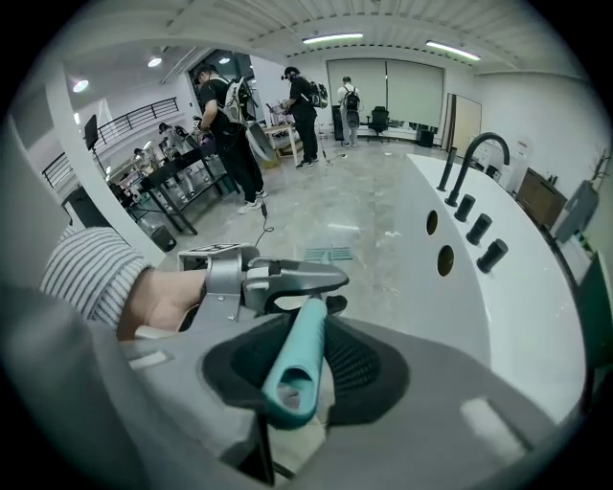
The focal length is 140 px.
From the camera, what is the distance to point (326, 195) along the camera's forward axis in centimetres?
157.0

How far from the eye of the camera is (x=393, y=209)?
1.257 meters

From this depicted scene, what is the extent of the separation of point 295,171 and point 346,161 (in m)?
0.922

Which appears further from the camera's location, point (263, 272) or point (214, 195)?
point (214, 195)

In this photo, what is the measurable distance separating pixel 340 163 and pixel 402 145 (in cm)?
246.1

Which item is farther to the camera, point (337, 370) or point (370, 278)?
point (370, 278)

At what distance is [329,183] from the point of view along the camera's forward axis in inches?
69.62

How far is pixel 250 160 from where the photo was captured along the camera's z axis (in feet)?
4.707

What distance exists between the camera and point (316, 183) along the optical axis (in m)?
1.822

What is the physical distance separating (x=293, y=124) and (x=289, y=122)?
12.5cm

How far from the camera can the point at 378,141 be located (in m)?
3.431

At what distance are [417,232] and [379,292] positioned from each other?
1.294 feet

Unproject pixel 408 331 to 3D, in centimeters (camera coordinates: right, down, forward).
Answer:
(44.5, 39.0, 50.1)

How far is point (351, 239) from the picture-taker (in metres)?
1.072

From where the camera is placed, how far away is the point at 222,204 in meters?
1.851

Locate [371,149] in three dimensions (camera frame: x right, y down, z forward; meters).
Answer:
(1.438, -2.120, 2.782)

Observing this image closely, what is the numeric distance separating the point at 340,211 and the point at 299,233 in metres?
0.468

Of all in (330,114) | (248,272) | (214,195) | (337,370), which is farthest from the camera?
(330,114)

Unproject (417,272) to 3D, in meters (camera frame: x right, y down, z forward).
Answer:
(0.508, 0.135, 0.571)

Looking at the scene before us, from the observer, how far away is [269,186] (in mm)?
1983

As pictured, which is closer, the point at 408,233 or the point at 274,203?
the point at 408,233

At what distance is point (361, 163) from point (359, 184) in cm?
85.8

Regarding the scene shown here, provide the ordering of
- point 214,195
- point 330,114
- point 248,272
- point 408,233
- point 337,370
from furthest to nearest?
point 330,114, point 214,195, point 408,233, point 248,272, point 337,370
